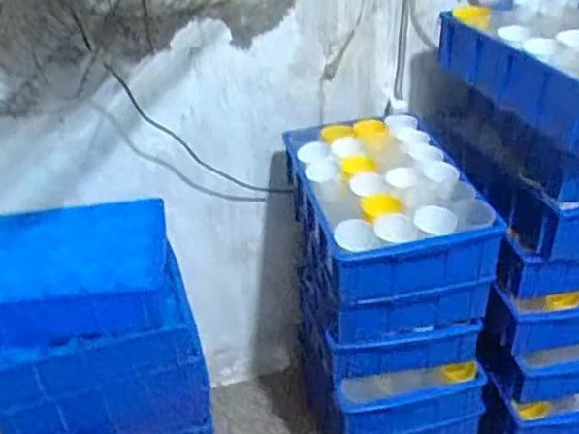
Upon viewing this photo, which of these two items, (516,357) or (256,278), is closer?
(516,357)

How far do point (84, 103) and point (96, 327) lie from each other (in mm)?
424

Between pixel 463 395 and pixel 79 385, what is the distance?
0.710 metres

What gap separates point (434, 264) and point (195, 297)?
27.04 inches

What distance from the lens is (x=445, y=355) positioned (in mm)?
1122

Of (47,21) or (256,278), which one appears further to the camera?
(256,278)

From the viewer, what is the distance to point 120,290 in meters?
1.061

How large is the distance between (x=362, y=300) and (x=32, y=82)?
70.3cm

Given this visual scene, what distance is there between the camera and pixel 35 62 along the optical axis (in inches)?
44.08

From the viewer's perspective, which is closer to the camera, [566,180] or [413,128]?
[566,180]

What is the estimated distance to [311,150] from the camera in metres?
1.144

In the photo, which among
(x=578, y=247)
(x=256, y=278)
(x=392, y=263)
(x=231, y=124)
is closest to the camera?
(x=392, y=263)

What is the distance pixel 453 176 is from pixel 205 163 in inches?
18.82

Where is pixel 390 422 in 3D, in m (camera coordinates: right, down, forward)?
(0.185, 0.379, 1.174)

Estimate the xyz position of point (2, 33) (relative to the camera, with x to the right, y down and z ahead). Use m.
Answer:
(-0.503, -0.322, 1.102)

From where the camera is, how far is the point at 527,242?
107.9 centimetres

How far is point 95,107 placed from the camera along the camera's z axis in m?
1.198

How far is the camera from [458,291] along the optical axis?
1055mm

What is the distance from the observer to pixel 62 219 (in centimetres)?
122.2

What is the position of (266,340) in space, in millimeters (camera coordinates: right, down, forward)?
(-58, 308, 1580)

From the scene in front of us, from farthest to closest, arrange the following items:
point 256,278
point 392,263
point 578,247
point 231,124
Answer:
1. point 256,278
2. point 231,124
3. point 578,247
4. point 392,263

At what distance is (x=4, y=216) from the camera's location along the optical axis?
1249mm

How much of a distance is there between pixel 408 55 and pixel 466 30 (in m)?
0.238
